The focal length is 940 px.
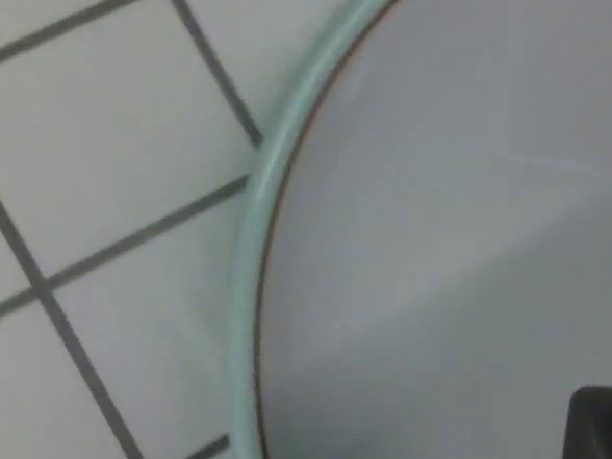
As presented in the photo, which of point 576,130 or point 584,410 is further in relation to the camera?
point 576,130

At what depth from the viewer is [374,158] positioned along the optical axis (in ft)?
0.58

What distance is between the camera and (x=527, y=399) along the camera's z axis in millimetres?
190

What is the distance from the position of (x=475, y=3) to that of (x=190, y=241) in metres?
0.07

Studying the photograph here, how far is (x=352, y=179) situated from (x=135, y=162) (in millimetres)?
42

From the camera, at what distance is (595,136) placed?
0.628 ft

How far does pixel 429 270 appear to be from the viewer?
0.601 ft

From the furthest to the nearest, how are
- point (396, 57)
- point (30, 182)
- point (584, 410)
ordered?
point (396, 57) → point (30, 182) → point (584, 410)

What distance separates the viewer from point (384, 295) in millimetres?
179

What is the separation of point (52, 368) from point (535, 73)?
0.11 metres

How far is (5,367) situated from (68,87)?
0.153 ft

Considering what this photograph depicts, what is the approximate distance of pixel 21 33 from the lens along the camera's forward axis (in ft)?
0.51

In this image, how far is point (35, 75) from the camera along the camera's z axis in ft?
0.51

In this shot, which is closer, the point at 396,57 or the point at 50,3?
the point at 50,3

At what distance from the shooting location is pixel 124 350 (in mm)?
153

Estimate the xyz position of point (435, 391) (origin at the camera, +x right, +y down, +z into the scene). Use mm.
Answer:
(25, 32, 184)

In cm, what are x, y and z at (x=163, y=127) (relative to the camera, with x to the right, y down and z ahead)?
(-2.4, -1.7, 15.9)

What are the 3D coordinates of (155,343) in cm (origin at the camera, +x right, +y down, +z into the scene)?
(-2.5, 1.9, 15.5)

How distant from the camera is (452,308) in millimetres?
185

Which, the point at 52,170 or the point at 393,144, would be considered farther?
the point at 393,144

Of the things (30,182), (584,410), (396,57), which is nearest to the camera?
(584,410)

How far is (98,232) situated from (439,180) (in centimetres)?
6.8
